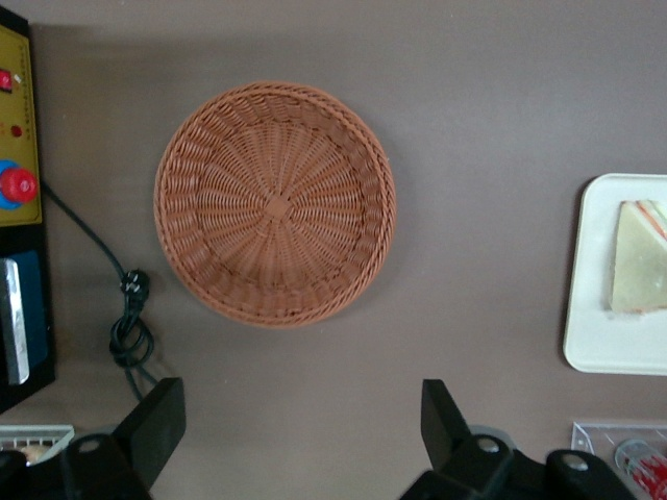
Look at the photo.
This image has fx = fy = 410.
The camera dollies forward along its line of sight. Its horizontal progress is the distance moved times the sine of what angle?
Roughly 8 deg
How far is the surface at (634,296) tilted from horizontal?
Roughly 1 deg
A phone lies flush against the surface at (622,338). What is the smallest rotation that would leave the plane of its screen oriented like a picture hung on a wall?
Roughly 89 deg
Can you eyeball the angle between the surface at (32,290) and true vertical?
Roughly 13 deg
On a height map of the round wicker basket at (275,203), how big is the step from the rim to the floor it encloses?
Roughly 44 millimetres
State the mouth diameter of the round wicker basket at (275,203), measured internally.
Roughly 275 millimetres
